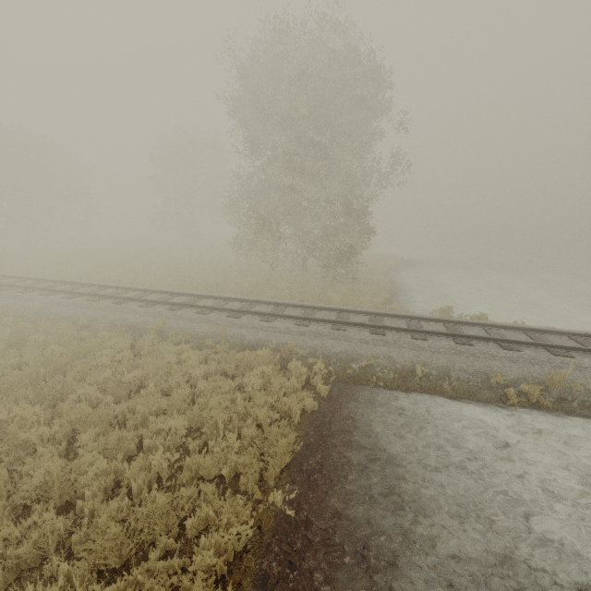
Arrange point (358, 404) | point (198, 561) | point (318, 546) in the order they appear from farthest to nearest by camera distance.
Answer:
point (358, 404) → point (318, 546) → point (198, 561)

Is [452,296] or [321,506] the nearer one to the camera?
[321,506]

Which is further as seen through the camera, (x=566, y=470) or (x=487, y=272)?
(x=487, y=272)

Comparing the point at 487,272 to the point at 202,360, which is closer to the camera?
the point at 202,360

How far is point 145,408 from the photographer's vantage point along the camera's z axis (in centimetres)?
663

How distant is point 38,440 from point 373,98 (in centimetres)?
2137

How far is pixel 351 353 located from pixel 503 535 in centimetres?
537

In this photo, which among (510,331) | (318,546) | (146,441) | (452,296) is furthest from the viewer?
(452,296)

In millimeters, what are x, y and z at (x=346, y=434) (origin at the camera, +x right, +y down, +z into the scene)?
(1156, 3134, 6664)

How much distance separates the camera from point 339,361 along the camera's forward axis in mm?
9211

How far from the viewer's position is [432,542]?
14.9 feet

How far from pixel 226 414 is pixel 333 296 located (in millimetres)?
10501

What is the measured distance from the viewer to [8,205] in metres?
30.8

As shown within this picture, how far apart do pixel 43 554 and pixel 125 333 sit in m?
7.08

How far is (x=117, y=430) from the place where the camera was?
6.06m

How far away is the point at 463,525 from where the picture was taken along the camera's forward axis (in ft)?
15.8

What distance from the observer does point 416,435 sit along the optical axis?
6.79m

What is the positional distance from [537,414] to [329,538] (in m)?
6.68

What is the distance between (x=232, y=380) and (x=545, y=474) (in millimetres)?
7277

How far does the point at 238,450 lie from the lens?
598cm

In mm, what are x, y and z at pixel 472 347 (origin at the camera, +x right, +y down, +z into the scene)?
(5793, 1709, 9680)

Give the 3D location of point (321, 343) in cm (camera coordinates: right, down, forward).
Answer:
(89, 164, 1000)
